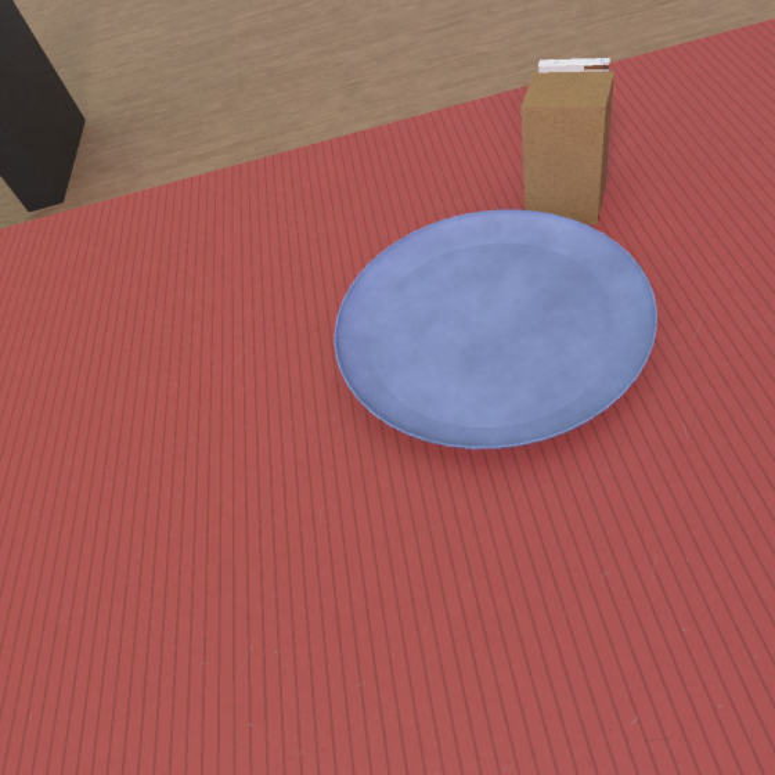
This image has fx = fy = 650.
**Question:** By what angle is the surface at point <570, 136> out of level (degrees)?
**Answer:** 90

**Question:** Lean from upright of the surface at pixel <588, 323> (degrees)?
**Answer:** 90

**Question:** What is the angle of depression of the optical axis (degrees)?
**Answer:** 51

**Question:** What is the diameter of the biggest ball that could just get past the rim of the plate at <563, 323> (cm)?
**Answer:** 22.8

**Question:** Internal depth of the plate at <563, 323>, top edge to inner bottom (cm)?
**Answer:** 1.4

